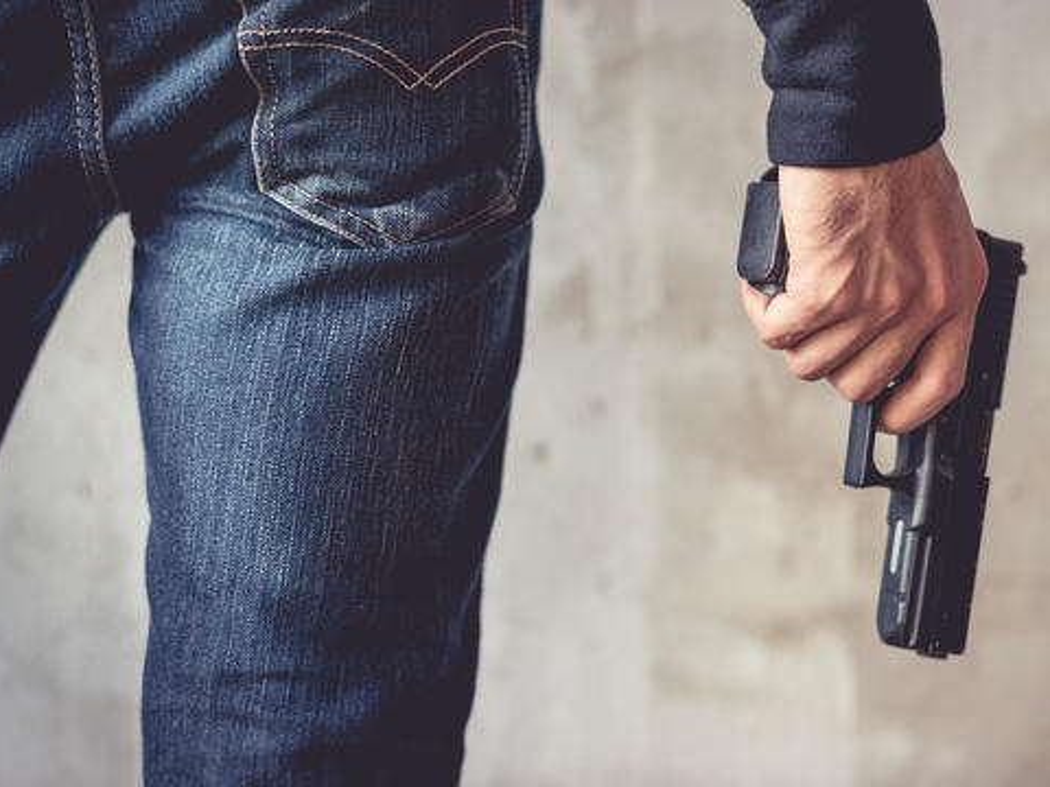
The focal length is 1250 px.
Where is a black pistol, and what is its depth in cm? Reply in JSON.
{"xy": [922, 453], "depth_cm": 50.5}
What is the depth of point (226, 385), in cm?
37.7
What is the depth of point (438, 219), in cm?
37.8
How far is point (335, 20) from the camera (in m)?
0.36
